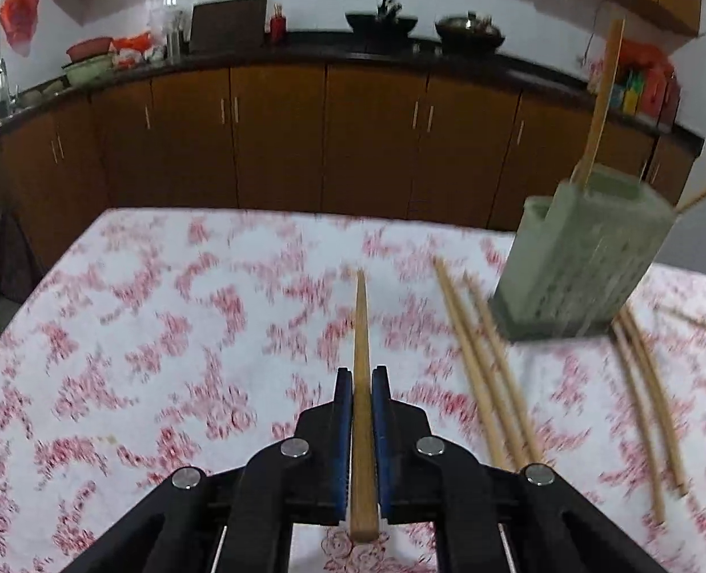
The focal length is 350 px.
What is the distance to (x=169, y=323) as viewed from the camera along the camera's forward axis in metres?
0.263

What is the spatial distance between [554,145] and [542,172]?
14.2 centimetres

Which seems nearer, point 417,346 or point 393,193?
point 417,346

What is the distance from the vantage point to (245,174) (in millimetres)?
1424

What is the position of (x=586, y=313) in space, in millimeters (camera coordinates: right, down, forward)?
(204, 23, 260)

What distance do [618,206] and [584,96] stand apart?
164.2 cm

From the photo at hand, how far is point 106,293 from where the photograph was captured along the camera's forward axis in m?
0.280

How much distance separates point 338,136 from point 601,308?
1.250m

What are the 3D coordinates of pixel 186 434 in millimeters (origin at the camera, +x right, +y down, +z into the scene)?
(-107, 94, 194)

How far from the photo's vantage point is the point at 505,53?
57.07 inches

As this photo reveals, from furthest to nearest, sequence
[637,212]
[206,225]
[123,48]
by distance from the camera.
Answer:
[123,48], [206,225], [637,212]

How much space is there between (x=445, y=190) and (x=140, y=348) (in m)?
1.405

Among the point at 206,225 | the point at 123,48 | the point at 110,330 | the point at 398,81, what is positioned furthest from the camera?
the point at 123,48

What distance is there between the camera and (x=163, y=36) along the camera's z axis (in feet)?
4.442

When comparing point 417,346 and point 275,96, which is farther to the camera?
point 275,96

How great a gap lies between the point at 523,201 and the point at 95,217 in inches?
81.35

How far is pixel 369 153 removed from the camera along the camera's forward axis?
135.0 cm

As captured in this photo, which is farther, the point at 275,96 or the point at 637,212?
the point at 275,96

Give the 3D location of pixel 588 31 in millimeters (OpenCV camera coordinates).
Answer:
(1318, -1455, 1251)

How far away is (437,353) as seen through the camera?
0.262m

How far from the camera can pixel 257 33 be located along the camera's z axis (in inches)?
55.77

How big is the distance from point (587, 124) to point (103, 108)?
2.169 m

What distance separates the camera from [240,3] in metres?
1.309
